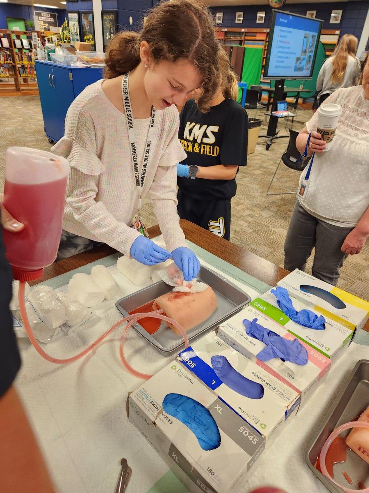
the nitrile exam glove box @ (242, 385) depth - 73 centimeters
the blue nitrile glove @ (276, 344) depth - 79 centimeters
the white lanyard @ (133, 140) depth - 101 centimeters
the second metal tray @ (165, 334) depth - 94 centimeters
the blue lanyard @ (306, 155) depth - 134 centimeters
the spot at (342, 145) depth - 120 centimeters
